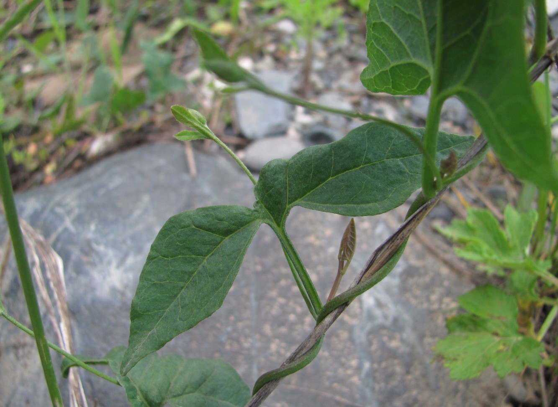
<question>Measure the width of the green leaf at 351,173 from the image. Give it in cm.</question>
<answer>1.9 cm</answer>
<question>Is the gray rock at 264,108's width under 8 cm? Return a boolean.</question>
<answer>True</answer>
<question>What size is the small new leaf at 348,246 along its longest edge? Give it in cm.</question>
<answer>1.4 cm</answer>
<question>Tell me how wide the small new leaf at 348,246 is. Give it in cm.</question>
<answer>0.4 cm</answer>
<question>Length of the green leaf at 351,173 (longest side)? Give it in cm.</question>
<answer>5.3 cm</answer>
